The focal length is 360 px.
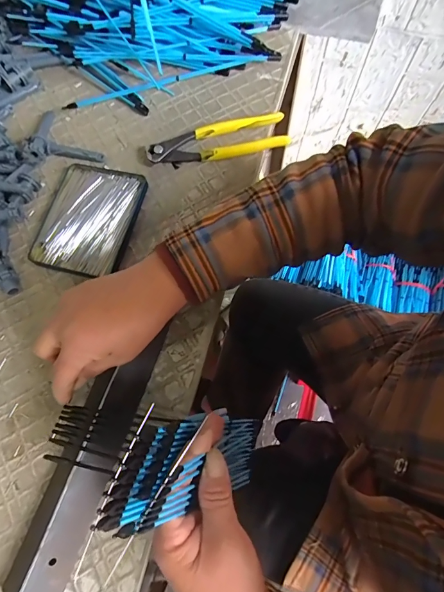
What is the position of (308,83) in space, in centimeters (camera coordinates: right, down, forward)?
(17.9, -44.2, 74.6)

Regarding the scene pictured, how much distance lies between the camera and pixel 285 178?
0.29m

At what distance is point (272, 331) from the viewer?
59.1 centimetres

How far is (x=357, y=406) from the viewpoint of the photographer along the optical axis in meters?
0.45

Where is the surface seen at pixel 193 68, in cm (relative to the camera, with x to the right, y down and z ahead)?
(-3.7, -29.6, 46.7)

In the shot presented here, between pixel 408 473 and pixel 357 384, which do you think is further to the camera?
pixel 357 384

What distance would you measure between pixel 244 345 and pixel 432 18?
2.025 feet

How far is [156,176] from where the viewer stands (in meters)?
0.42

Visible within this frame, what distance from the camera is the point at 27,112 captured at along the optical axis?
455 mm

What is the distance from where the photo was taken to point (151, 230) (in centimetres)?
39.7

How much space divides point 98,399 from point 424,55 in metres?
0.76

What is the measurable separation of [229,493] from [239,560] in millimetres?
37

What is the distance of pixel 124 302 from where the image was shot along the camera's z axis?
0.891ft

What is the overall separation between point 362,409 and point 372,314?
0.526 ft

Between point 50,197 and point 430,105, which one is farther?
point 430,105

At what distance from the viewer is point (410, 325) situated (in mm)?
518

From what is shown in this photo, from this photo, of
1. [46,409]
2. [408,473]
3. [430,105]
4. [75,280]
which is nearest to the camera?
[408,473]

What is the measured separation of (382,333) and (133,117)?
17.43 inches

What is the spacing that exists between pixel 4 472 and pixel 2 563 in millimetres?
70

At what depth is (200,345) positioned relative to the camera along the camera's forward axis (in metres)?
0.35

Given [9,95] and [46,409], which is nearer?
[46,409]

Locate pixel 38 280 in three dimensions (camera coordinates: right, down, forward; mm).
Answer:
(-195, -16, 382)

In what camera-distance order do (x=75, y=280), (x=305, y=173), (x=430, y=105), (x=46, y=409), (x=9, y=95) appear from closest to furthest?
(x=305, y=173) → (x=46, y=409) → (x=75, y=280) → (x=9, y=95) → (x=430, y=105)
